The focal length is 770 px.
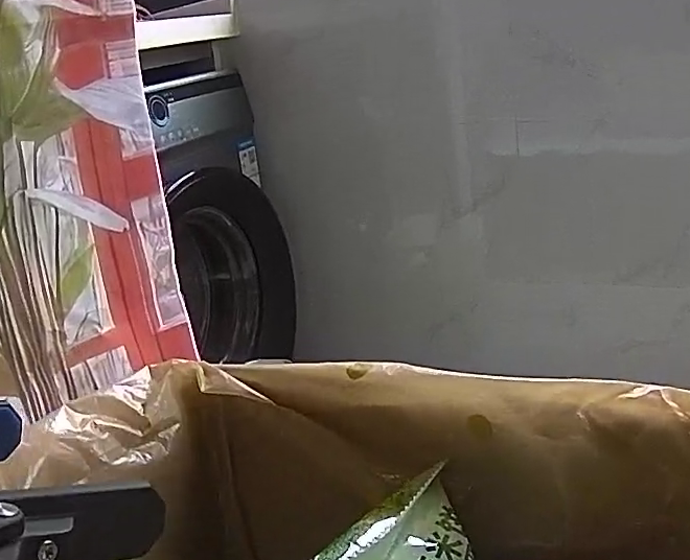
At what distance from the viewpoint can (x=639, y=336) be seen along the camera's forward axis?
135.6cm

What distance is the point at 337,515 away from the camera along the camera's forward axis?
0.308 meters

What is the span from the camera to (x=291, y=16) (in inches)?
56.09

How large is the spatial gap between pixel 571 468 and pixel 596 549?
0.103 ft

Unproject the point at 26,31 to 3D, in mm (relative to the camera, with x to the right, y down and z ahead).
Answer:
(-295, -239, 660)

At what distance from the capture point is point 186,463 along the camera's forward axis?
0.325 metres

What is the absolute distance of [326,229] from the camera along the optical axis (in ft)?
5.001

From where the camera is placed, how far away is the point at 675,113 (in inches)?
47.74

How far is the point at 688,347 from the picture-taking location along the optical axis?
4.354 ft

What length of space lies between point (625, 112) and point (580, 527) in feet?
3.707

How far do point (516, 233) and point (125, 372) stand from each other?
82.1 cm

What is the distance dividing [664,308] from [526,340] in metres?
0.267

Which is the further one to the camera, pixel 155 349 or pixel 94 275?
pixel 155 349

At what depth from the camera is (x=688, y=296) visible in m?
1.295

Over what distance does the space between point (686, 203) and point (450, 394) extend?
1125 mm

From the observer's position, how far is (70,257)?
28.58 inches

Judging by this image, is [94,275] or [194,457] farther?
[94,275]

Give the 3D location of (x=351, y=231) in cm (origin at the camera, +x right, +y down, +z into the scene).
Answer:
(1.2, -9.4, 150.6)

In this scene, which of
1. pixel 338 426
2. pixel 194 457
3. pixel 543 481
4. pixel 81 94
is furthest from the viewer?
pixel 81 94

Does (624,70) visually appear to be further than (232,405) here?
Yes

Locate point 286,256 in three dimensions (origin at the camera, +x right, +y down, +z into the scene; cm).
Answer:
(-10.7, -4.5, 145.2)

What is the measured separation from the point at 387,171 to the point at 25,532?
1.323 meters

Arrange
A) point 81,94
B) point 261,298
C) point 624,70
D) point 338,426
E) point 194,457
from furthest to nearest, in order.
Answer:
point 261,298, point 624,70, point 81,94, point 194,457, point 338,426
